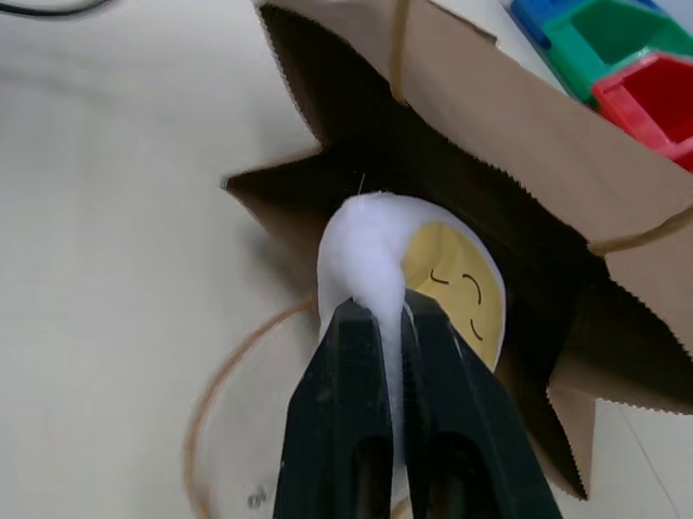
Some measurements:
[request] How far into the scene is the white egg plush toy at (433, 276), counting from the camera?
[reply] 128 mm.
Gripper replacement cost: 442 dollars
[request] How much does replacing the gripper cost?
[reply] Replacing the gripper costs 442 dollars.
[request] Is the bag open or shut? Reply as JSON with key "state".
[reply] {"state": "open"}
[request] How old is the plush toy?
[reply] I can't tell the toy's age from the photo.
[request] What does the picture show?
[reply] A dark gripper holds a white plush toy with a yellow smiling face over a brown paper bag on a pale surface, with blue, green and red bins in the corner.
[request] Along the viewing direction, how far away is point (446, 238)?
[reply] 134 mm.
